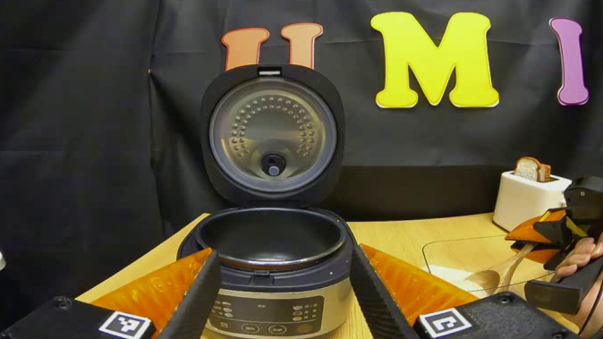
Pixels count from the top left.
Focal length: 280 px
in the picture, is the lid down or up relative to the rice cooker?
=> up
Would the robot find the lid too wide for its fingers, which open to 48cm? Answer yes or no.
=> No
